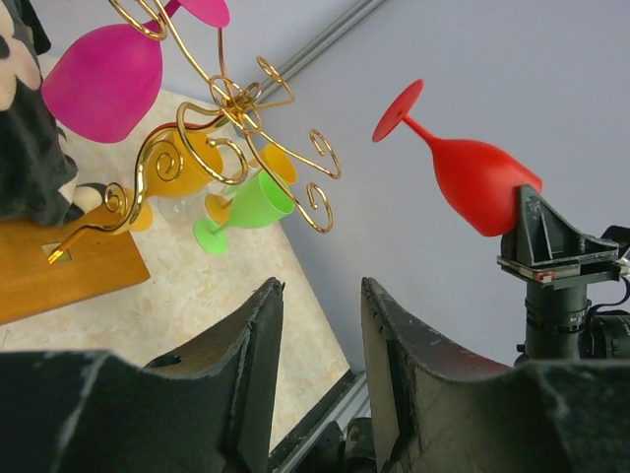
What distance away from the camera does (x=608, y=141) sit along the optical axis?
666 mm

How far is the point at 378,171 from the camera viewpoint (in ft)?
2.834

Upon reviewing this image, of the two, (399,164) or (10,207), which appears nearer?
(10,207)

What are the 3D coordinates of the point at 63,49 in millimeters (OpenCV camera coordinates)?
(-413, -301, 612)

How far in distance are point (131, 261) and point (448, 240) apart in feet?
1.970

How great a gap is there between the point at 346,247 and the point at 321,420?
380 mm

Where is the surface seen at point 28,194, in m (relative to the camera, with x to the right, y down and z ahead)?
(-0.289, -0.042, 0.377)

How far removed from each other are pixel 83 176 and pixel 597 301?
2.888 feet

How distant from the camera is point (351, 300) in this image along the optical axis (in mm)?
922

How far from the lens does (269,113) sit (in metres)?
0.977

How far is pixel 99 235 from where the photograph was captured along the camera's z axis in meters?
0.498

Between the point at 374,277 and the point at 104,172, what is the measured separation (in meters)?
0.582

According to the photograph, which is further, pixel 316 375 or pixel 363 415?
pixel 363 415

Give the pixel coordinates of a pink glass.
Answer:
(103, 83)

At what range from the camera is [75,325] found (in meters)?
0.442

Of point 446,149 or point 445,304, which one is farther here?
point 445,304

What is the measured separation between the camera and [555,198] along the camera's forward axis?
0.714m

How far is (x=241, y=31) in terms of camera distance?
76.3 centimetres
